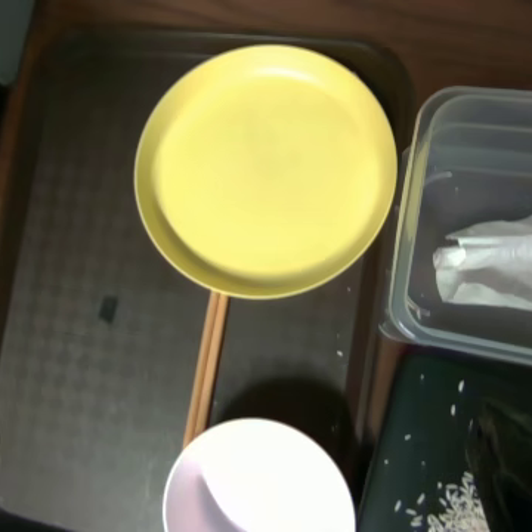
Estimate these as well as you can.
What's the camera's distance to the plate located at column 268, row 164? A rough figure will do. 36 centimeters.
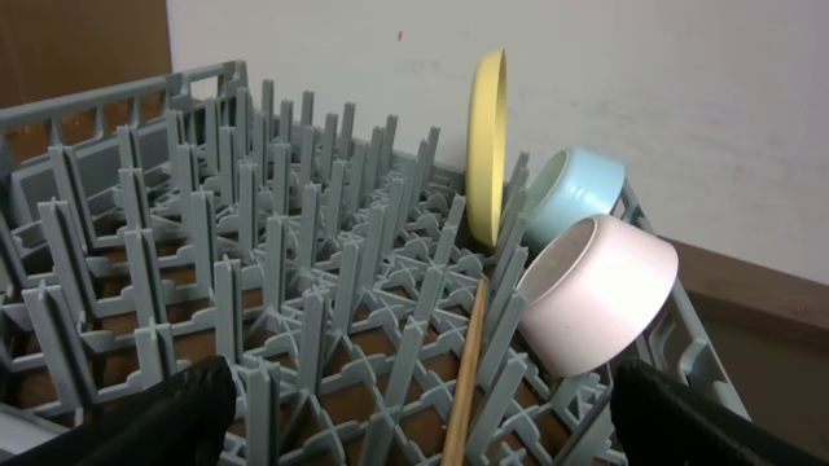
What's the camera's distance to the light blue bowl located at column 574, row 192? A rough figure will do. 36 centimeters.
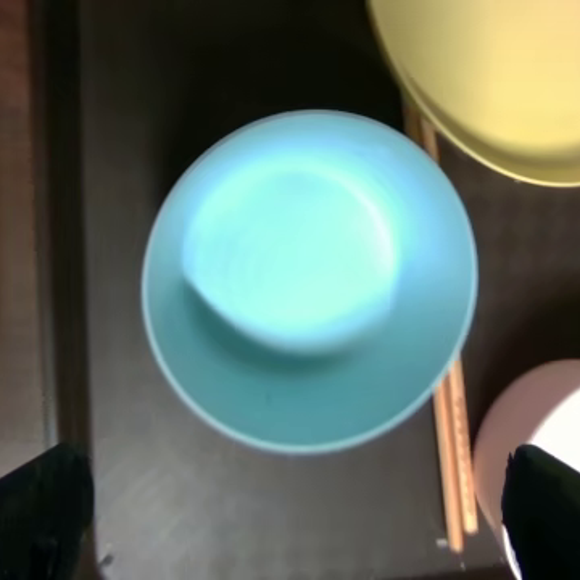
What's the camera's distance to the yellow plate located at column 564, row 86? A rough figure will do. 24 centimeters.
